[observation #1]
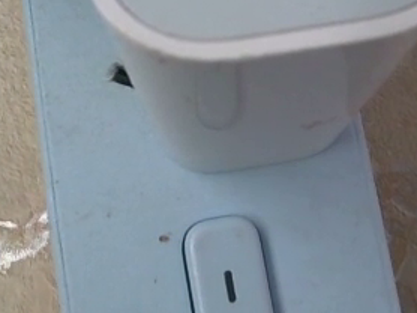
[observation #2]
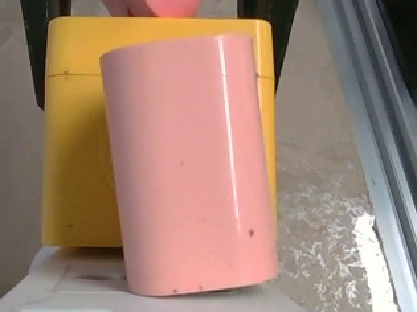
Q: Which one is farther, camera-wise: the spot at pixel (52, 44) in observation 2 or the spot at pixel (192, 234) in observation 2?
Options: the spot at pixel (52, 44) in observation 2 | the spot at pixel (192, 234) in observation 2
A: the spot at pixel (52, 44) in observation 2
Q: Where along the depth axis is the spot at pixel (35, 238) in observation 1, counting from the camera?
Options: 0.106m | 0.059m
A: 0.106m
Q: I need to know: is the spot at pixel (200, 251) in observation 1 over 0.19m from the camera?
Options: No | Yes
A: No
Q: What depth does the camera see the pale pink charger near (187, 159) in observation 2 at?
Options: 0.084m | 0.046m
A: 0.084m
